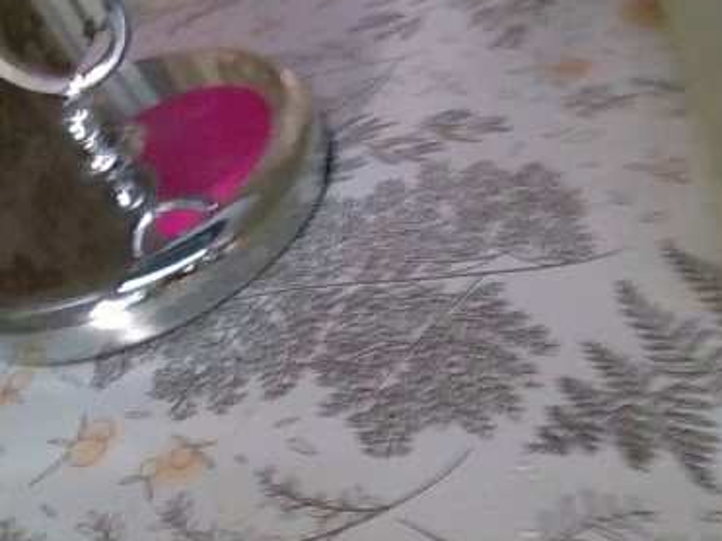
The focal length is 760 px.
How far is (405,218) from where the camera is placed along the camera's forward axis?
0.234 metres

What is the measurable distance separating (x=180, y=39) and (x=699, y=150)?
0.253 meters

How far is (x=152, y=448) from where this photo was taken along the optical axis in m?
0.201

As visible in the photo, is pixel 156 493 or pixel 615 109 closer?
pixel 156 493

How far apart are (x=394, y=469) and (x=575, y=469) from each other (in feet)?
0.135

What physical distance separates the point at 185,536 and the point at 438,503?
6.1 cm

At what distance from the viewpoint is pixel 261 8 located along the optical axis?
37.1cm

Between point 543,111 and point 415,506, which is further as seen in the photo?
point 543,111

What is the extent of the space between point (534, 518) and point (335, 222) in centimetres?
11.9

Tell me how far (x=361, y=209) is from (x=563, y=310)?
0.079 meters

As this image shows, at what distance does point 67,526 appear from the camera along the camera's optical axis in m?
0.192

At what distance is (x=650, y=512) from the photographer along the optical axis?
148 mm

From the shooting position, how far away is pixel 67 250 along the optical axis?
245 millimetres

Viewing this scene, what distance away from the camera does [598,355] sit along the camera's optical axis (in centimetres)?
17.8

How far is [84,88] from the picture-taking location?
0.818ft

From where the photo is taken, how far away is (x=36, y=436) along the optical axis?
0.217 m

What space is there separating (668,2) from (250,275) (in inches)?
6.38

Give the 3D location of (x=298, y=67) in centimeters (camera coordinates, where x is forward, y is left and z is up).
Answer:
(32.0, 2.5, 8.4)

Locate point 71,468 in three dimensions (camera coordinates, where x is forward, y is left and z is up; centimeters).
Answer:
(20.5, 7.7, -5.3)

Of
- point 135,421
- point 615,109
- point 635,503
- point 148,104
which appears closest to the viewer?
point 635,503

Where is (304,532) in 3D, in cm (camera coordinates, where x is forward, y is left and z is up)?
(17.0, 1.3, -5.9)

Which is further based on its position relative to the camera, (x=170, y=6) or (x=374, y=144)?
(x=170, y=6)

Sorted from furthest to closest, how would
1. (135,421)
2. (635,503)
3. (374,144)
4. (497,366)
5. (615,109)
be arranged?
(374,144), (615,109), (135,421), (497,366), (635,503)
